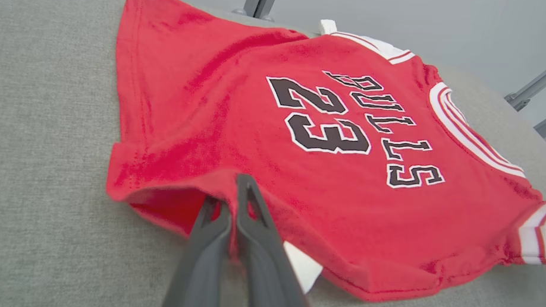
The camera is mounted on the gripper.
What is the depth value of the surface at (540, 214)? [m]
0.258 m or so.

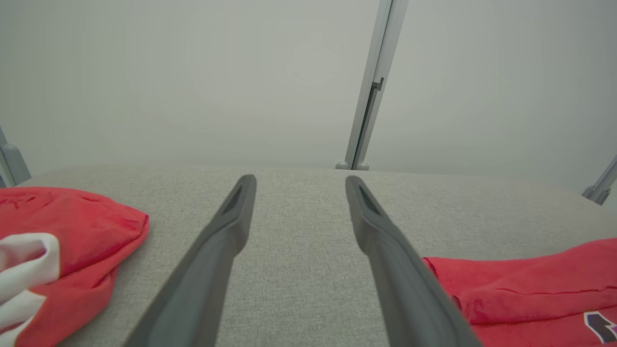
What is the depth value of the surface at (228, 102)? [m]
0.629 m or so.

